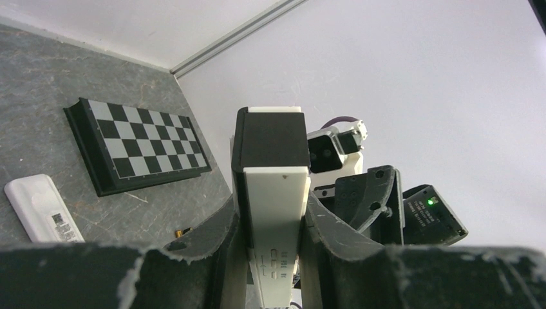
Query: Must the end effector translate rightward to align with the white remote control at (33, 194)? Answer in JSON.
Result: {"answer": false}
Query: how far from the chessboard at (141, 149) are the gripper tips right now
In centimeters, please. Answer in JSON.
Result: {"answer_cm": 44.7}
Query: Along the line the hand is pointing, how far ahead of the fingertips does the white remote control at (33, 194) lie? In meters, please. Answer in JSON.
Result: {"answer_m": 0.096}
